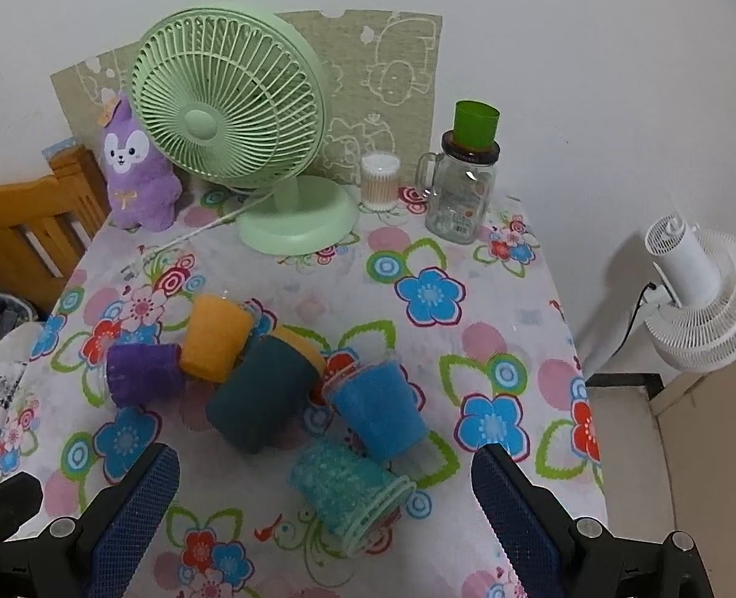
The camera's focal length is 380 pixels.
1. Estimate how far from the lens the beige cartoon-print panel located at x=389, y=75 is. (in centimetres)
46.6 centimetres
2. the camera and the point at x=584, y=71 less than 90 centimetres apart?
yes
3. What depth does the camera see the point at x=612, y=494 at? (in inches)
37.1 inches
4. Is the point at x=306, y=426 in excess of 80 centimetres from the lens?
no
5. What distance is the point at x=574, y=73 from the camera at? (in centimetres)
43.1 centimetres
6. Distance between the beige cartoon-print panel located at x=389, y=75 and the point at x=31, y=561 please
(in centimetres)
57.1 centimetres
